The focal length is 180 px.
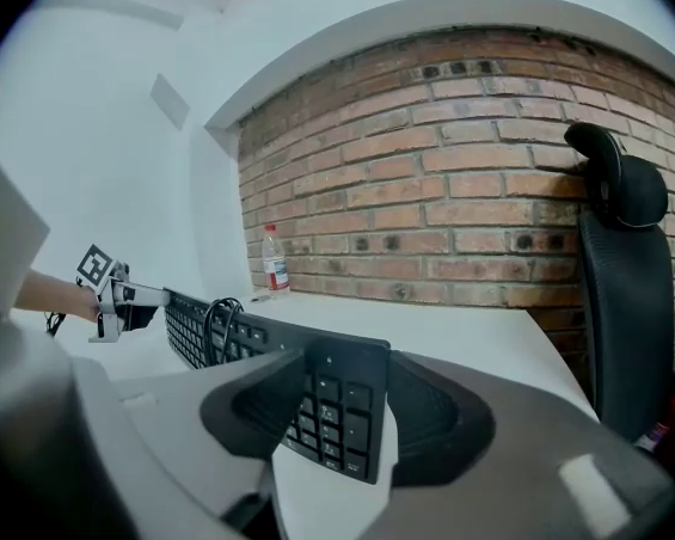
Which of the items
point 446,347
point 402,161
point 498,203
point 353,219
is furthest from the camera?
point 353,219

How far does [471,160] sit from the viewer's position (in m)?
0.28

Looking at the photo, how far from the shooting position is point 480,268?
31.5cm

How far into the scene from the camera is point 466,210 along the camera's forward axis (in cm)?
30.8

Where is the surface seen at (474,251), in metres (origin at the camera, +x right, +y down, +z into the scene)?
(0.282, -0.037, 0.316)

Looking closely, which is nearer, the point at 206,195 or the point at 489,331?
the point at 489,331

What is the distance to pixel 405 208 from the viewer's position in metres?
0.37

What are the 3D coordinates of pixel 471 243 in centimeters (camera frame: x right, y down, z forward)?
(27.4, -5.4, 31.6)

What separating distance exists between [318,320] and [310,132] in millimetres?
512

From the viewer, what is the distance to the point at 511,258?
0.909 ft

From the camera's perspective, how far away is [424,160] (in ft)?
1.07

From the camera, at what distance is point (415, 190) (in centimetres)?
35.2

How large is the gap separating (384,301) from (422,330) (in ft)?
0.50

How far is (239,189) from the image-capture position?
65.3 cm

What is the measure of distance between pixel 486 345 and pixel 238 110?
92.5cm

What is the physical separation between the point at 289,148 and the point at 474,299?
0.65 m

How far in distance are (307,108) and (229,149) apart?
0.38 meters

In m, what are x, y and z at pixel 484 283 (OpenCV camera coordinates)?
(0.309, 0.031, 0.316)

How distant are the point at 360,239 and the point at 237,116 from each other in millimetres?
649

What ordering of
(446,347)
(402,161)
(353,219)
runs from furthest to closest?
(353,219) → (402,161) → (446,347)

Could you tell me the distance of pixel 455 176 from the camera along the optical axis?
0.30m

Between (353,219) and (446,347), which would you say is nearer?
(446,347)
